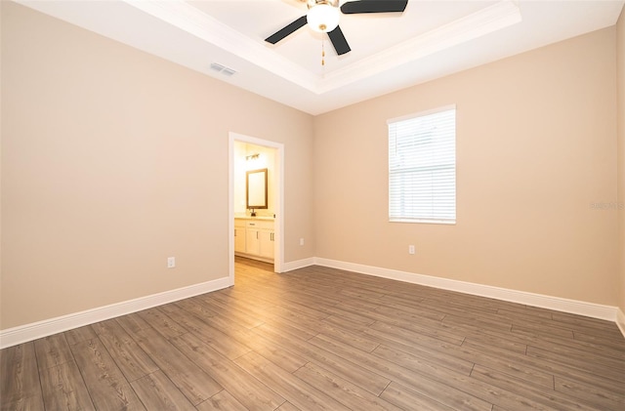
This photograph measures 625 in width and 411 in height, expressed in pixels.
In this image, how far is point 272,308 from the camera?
2955 mm

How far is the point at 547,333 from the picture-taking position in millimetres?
2340

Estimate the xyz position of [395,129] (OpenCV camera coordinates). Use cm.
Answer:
(127, -116, 408)

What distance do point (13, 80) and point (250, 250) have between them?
3.97 meters

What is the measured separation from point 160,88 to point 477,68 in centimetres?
384

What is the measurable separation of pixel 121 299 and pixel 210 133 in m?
2.19

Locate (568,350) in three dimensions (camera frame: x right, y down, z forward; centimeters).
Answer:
(197, 112, 206)

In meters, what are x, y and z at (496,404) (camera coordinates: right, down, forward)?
(1.04, 1.12, 1.51)

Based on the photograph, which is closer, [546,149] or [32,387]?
[32,387]

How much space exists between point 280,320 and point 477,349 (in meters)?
1.69

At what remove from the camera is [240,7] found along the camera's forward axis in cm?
262

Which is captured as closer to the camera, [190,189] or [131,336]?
[131,336]

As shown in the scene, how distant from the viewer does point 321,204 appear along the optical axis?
5.05 meters

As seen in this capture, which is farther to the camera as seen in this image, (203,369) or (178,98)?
(178,98)

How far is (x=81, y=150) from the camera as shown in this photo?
2576mm

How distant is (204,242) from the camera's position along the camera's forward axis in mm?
3537

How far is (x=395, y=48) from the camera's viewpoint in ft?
10.7

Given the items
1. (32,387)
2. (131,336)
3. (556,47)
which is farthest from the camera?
(556,47)

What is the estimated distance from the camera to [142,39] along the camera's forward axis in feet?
9.09

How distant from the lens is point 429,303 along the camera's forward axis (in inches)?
122

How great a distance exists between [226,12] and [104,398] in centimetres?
330

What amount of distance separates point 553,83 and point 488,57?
2.36 feet

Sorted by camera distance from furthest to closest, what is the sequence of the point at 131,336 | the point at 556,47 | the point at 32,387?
the point at 556,47, the point at 131,336, the point at 32,387
